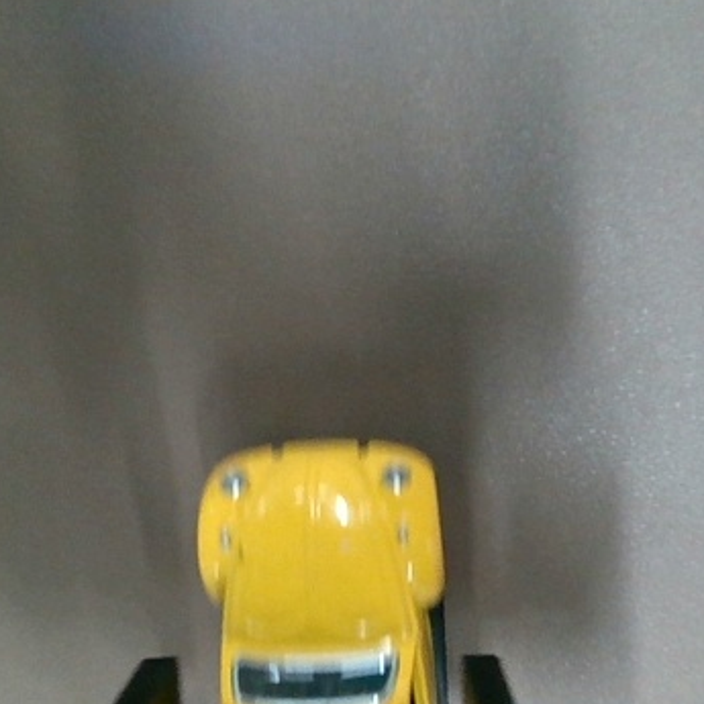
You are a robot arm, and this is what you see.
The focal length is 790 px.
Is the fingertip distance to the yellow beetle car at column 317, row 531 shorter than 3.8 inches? Yes.
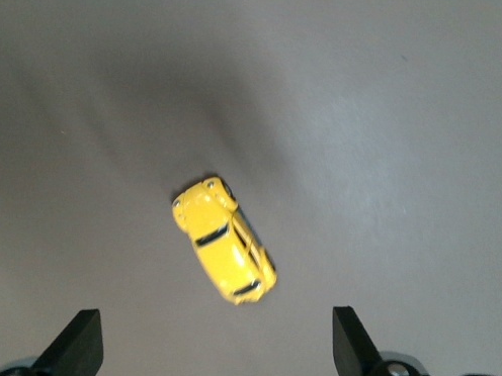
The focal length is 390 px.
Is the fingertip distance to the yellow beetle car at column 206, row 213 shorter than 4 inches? No.
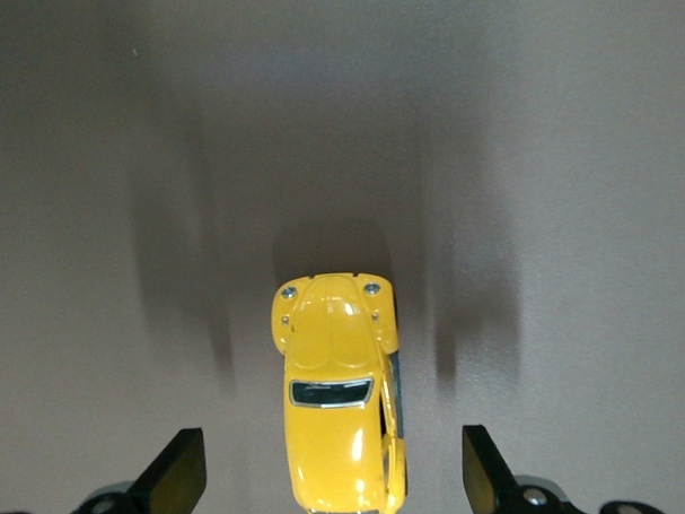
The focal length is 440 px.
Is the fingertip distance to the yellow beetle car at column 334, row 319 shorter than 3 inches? Yes.
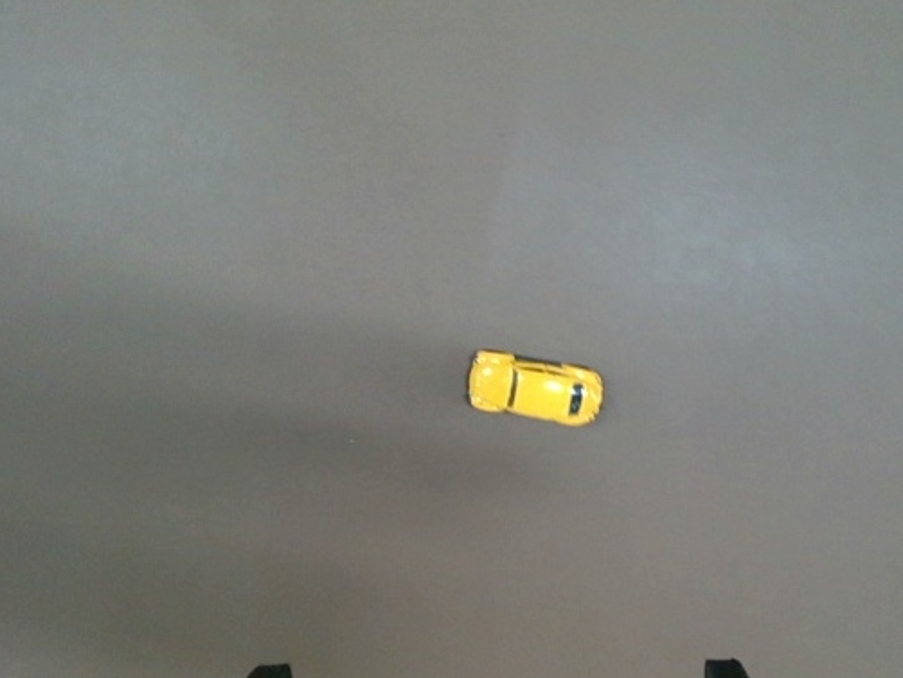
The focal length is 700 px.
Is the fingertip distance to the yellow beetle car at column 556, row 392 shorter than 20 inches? Yes.
